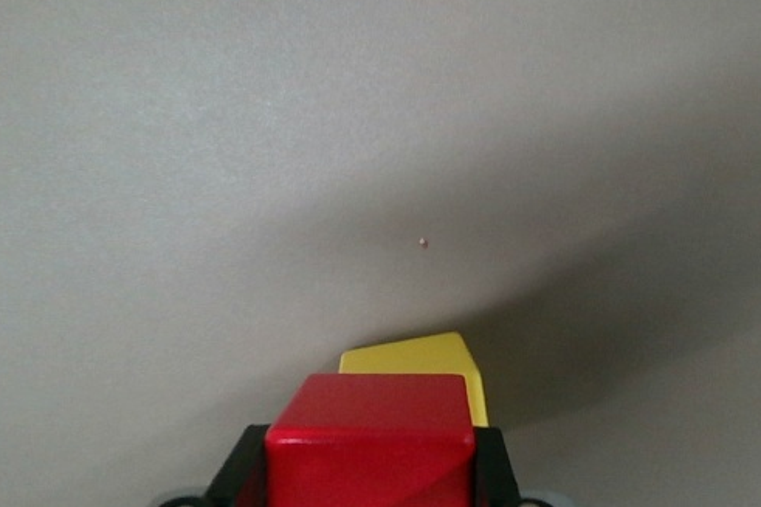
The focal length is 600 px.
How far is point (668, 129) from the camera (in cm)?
24.7
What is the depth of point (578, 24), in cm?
23.9
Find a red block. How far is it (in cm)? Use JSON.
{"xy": [368, 450], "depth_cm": 13.8}
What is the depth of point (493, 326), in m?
0.25
